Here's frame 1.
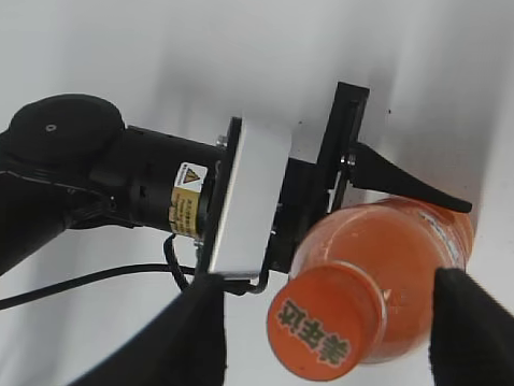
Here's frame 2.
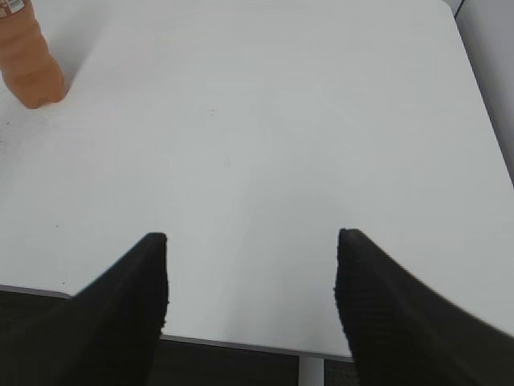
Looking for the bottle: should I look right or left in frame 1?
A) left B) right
B) right
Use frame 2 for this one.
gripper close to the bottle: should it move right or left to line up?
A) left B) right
A) left
